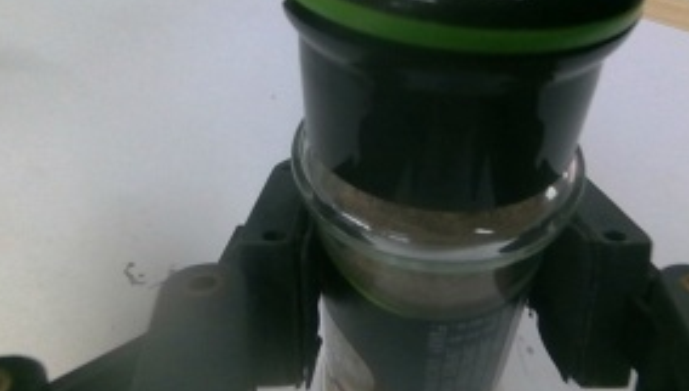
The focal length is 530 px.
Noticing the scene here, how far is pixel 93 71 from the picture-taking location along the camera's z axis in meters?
0.295

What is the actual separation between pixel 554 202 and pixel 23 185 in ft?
0.761

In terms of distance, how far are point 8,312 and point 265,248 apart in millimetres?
160

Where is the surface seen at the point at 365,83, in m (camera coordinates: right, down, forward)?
(0.002, -0.011, 0.050)

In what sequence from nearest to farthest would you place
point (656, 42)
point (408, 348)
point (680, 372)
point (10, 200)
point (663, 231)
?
1. point (680, 372)
2. point (408, 348)
3. point (663, 231)
4. point (10, 200)
5. point (656, 42)

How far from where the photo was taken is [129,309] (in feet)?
0.598

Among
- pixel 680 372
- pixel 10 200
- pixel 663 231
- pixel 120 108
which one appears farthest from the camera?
pixel 120 108

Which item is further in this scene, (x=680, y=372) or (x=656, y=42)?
(x=656, y=42)

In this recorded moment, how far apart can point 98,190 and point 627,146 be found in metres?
0.229

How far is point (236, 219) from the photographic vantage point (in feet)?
0.683

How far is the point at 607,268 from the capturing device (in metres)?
0.066

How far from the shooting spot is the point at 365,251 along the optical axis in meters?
0.062

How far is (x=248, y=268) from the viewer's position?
0.067 meters

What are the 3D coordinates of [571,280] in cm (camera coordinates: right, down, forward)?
(3.1, 1.2, 7.1)

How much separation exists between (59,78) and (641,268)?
1.000 ft

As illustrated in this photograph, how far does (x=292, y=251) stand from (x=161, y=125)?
0.688 feet

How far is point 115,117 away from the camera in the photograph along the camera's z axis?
0.262 meters

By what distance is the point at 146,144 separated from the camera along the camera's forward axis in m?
0.245

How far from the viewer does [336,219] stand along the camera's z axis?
0.204 ft

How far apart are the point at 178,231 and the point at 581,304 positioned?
0.166 meters

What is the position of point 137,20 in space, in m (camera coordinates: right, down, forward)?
(-0.132, -0.112, 0.336)

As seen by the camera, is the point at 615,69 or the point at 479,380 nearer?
the point at 479,380

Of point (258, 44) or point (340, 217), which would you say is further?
point (258, 44)
